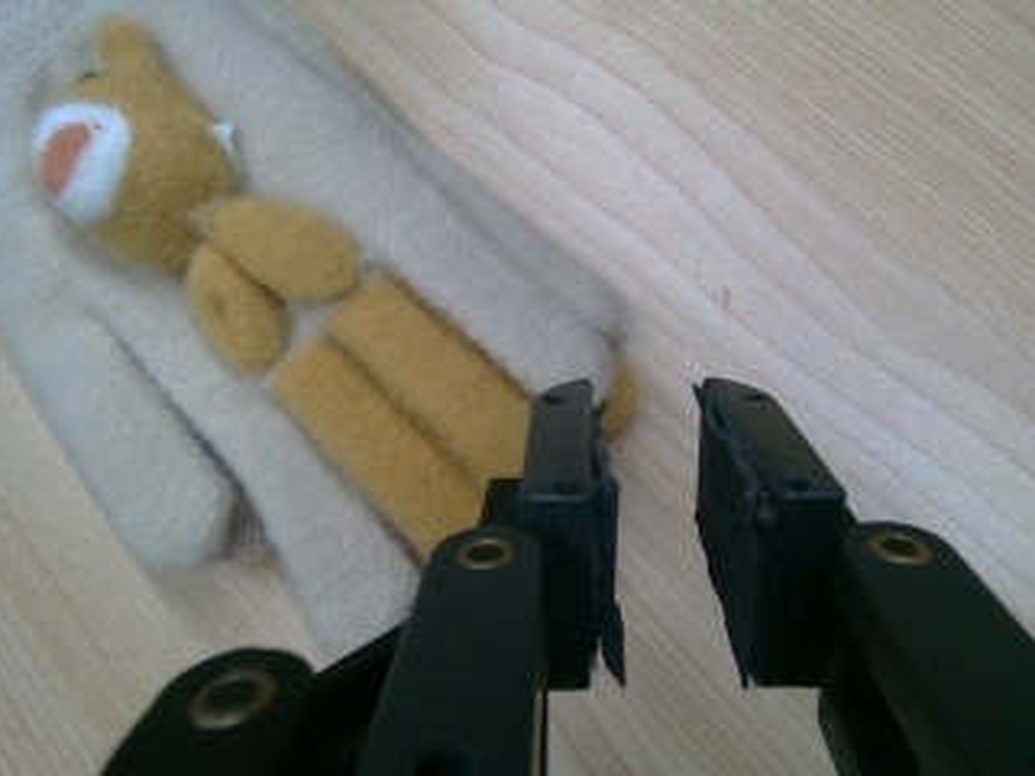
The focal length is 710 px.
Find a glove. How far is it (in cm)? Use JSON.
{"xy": [224, 451], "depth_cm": 12.8}
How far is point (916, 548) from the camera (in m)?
0.070
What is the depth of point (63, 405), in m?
0.132
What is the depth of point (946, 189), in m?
0.176
